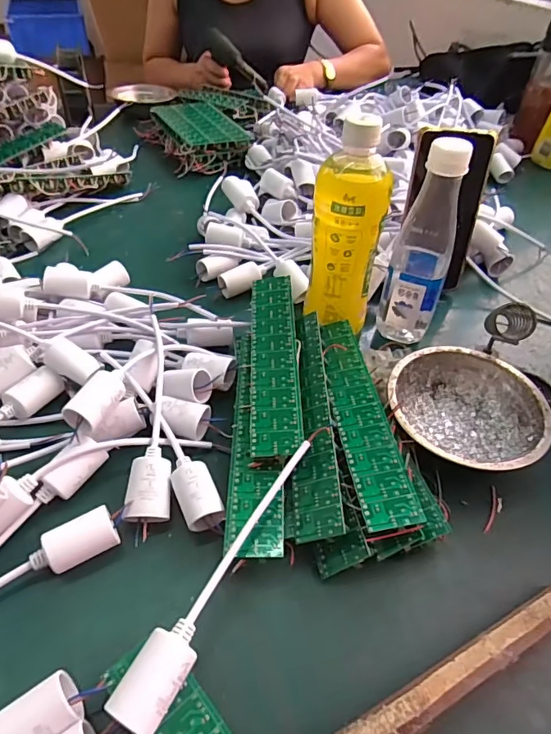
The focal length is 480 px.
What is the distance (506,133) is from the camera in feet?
2.75

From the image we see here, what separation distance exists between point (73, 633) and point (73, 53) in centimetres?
85.0

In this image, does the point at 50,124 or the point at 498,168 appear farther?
the point at 498,168

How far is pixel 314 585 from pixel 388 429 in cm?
12.2

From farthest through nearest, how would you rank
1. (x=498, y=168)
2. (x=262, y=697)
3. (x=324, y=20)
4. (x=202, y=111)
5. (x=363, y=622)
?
(x=324, y=20), (x=202, y=111), (x=498, y=168), (x=363, y=622), (x=262, y=697)

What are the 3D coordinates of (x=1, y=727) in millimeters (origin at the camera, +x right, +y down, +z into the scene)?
(-138, 181, 240)

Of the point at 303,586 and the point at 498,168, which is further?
the point at 498,168

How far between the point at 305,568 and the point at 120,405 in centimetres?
18.6

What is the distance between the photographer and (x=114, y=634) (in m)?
0.30

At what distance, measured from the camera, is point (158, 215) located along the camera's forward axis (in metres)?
0.65

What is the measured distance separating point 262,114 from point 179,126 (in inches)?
7.15

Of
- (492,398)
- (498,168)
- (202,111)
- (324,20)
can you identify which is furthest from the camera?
(324,20)

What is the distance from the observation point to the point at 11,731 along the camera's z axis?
0.781 feet

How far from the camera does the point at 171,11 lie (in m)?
1.09

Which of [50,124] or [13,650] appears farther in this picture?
[50,124]

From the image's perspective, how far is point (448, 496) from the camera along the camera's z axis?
371 mm

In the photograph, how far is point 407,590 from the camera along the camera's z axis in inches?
12.76

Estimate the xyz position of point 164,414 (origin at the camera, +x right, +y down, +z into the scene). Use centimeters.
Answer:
(-8.9, 3.9, 38.4)

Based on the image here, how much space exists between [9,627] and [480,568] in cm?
31.1

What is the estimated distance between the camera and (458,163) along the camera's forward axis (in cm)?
38.0

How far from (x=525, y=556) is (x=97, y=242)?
0.56 m

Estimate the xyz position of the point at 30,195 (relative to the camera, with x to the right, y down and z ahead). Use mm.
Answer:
(-324, -228, 633)

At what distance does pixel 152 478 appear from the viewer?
1.122 feet
